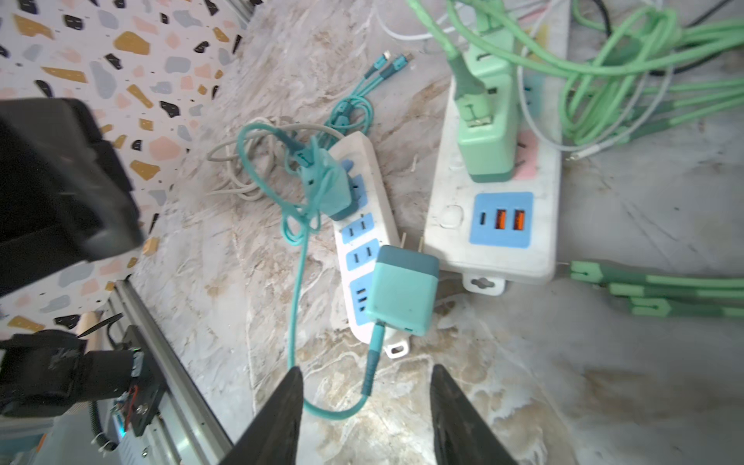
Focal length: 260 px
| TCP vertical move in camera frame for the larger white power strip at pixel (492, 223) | Up |
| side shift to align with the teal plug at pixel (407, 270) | Right 0.025 m |
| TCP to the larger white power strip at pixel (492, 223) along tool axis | 0.087 m |
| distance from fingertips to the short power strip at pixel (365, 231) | 0.136 m |
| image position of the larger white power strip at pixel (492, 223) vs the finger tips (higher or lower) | Higher |
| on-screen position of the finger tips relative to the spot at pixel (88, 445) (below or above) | Above |
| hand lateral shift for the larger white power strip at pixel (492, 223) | Right 0.078 m |
